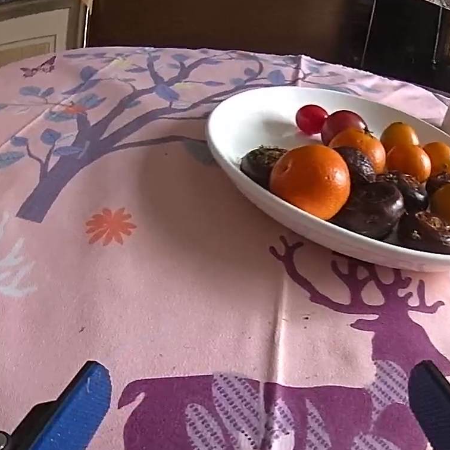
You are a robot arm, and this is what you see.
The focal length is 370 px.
Camera-relative depth: does the largest orange at [311, 177] move closer or farther to get to the white plate at [248, 120]?
=> Farther.
Is the largest orange at [311, 177] wider than what fits between fingers that open to 0.02 m? (Y/N)
=> Y.
With the gripper camera fixed, should the largest orange at [311, 177] be shifted right or left to centre it horizontally?
=> Left.
